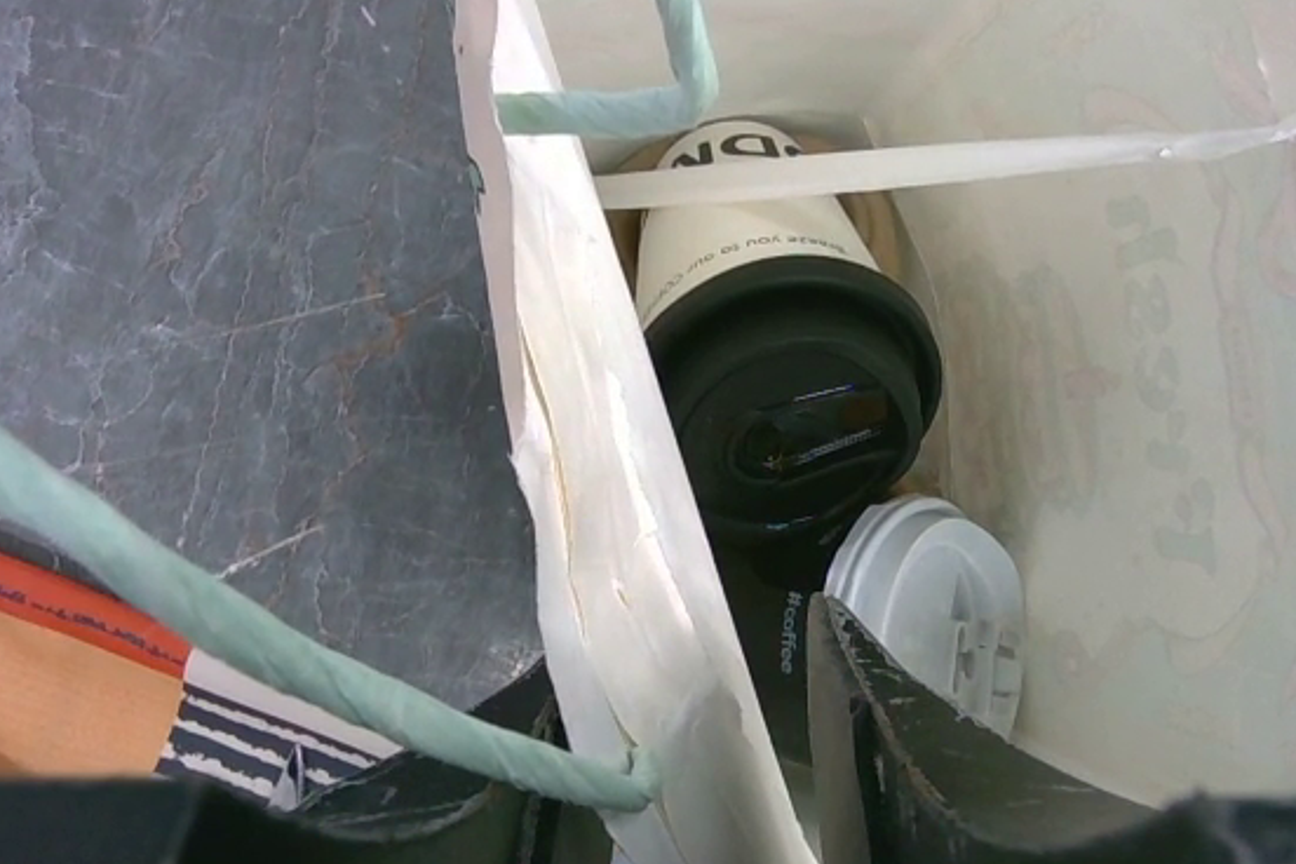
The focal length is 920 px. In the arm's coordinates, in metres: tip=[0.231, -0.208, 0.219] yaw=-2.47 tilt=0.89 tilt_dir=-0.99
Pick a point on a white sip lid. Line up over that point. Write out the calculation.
White sip lid: pixel (926, 576)
Going straight down, the gripper lands at: (717, 618)
Error right in the image ≈ 0.063 m
Error up in the image ≈ -0.001 m
Image right, in the arm's axes = (cos(yaw), sin(yaw)) = (cos(-2.47), sin(-2.47)) = (-0.783, -0.622)
Image up, in the arm's axes = (-sin(yaw), cos(yaw)) = (0.622, -0.783)
Move = error right * image right + error up * image up = 0.063 * (-0.783, -0.622) + (-0.001) * (0.622, -0.783) = (-0.050, -0.038) m
Target = tip + move = (0.231, -0.208) + (-0.050, -0.038) = (0.181, -0.246) m
Distance to move = sqrt((-0.050)^2 + (-0.038)^2) = 0.063 m
Lined up already (within 0.02 m)? 0.063 >= 0.02, so no
